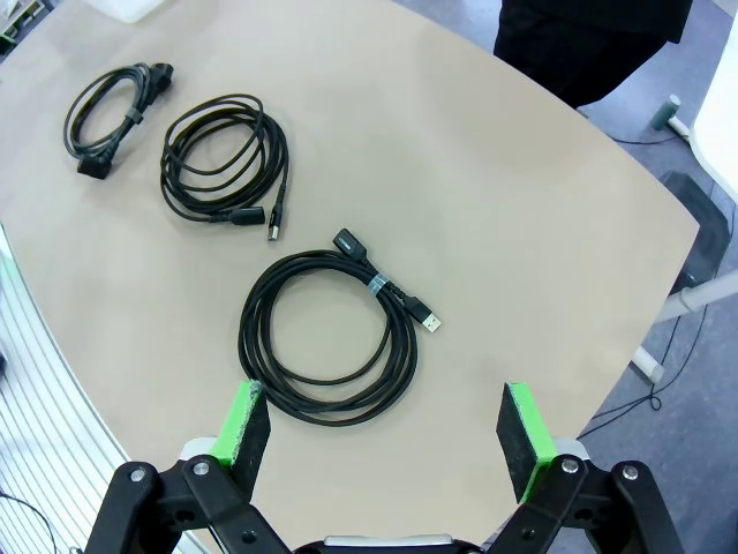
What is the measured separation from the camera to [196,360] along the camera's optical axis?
37.0 cm

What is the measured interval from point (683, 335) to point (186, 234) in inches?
58.47

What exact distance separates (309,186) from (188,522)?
355 millimetres

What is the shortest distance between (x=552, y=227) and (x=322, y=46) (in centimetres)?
34.2

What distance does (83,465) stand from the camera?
0.351 m

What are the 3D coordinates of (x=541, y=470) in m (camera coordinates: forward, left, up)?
(0.095, -0.044, -0.047)

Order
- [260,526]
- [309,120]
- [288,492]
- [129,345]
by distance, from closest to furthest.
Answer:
[260,526] < [288,492] < [129,345] < [309,120]

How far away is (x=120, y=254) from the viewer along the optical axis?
40.4 centimetres

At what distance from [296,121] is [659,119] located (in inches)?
62.38

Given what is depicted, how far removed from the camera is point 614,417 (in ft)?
3.660

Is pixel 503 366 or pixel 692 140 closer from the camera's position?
pixel 503 366

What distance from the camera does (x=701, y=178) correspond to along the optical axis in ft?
4.192

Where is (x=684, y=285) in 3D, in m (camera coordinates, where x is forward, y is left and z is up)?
(0.829, -0.778, 0.003)

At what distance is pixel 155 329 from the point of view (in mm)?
381

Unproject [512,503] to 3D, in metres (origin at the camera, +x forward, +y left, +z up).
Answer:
(0.320, -0.125, -0.192)

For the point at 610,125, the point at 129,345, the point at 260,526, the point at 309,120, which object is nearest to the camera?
the point at 260,526

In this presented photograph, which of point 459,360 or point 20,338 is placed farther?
point 20,338

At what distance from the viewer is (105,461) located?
351mm

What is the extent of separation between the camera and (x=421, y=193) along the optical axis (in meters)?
0.393

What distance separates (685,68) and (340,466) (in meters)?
2.257

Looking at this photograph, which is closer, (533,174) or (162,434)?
(162,434)

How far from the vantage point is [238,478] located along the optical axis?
9.5cm

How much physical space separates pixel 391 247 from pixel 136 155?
33.2cm
